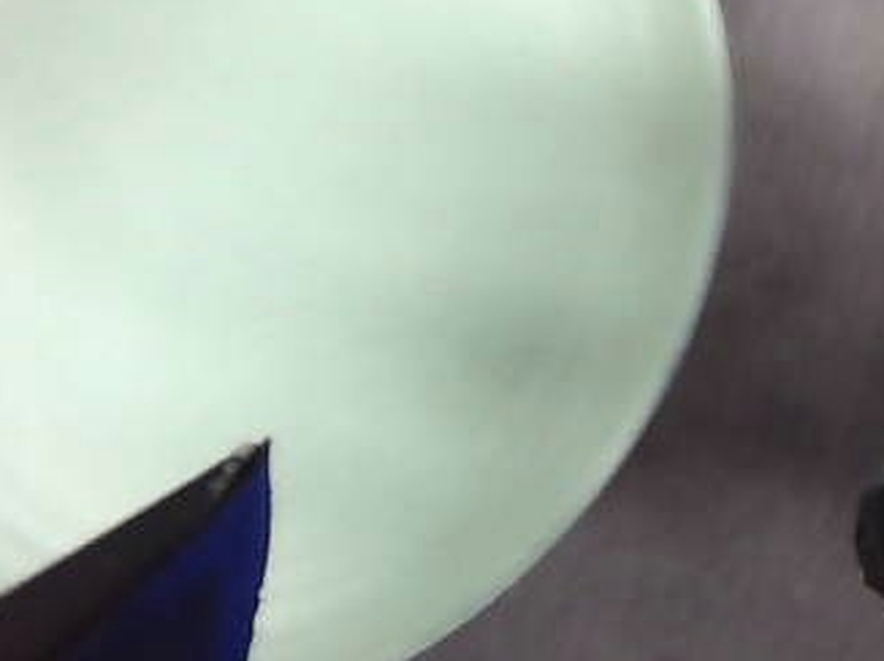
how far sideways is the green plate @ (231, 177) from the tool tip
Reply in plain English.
The TCP must translate sideways to align with the green plate @ (231, 177), by 2.9 inches to the left.
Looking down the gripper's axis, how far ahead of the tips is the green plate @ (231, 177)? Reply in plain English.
The gripper's remaining advance to be level with the green plate @ (231, 177) is 5.6 inches.
